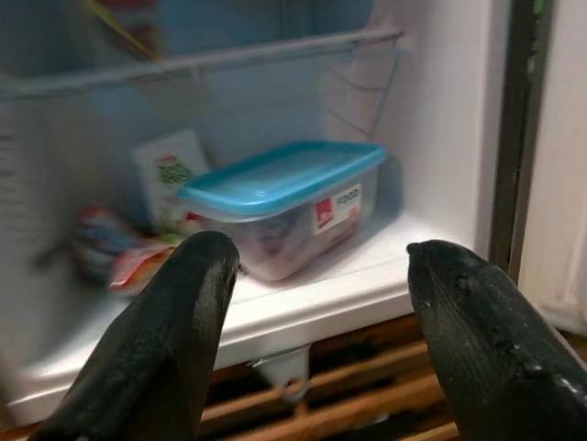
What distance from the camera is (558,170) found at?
0.21m

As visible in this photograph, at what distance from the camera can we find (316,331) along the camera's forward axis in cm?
28.7

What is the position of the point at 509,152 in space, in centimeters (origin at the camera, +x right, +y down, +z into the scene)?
(14.6, -4.4, 25.0)

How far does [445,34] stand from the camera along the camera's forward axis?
0.886 ft

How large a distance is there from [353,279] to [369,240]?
6.2cm

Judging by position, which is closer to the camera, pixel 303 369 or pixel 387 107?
pixel 303 369

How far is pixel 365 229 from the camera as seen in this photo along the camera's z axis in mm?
365

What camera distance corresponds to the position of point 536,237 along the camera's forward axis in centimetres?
24.0

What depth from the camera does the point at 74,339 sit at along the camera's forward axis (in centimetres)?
27.2

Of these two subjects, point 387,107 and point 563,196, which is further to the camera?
point 387,107

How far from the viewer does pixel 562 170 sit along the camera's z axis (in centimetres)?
21.3

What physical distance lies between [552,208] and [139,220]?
0.35m

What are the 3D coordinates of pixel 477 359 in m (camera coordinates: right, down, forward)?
(0.032, 0.025, 0.065)

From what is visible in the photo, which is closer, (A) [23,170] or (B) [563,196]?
(B) [563,196]

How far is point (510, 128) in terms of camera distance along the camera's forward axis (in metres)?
0.24

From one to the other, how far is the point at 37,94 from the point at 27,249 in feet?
0.41

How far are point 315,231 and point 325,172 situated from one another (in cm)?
5.1

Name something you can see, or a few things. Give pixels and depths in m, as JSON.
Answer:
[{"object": "blue-lidded box", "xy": [285, 207], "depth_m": 0.287}]
